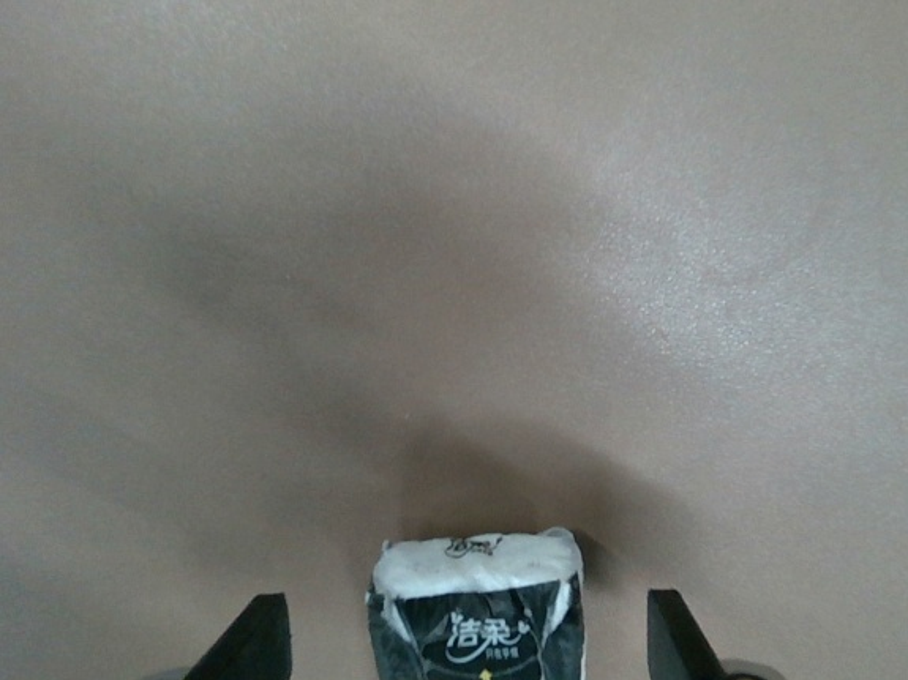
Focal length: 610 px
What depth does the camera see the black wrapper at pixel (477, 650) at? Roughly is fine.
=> 5 in.
